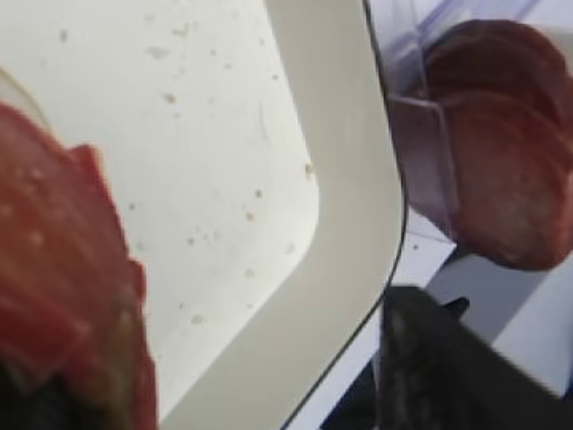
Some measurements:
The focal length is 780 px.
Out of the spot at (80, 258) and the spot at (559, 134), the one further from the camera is the spot at (559, 134).
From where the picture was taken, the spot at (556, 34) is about 0.229 metres away.
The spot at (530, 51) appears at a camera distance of 0.216 metres.
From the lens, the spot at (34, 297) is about 0.095 metres away.
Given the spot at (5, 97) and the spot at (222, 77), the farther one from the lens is the spot at (222, 77).
